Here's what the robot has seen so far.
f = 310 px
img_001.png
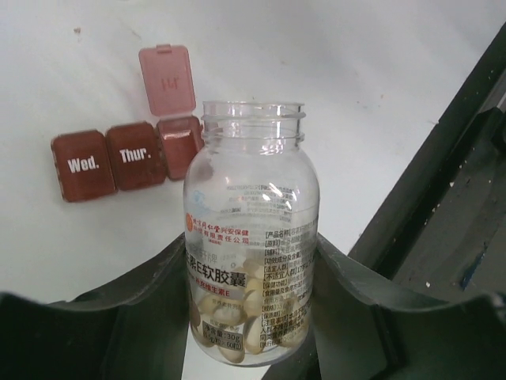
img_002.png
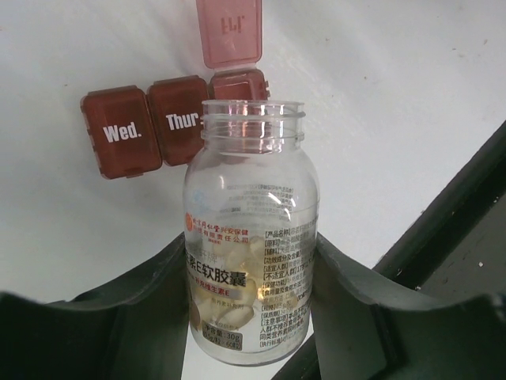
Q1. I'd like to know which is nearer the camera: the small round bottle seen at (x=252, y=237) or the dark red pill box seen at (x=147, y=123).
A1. The small round bottle.

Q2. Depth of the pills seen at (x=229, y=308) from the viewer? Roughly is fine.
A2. Around 0.10 meters.

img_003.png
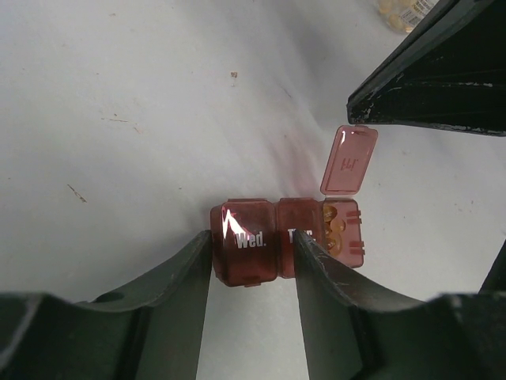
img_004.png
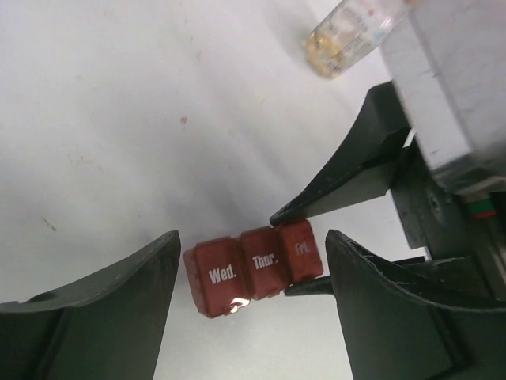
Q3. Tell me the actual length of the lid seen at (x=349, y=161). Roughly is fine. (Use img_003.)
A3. Around 0.04 meters.

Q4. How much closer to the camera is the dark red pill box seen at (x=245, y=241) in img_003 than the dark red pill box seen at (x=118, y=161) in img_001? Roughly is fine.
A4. 0.04 meters.

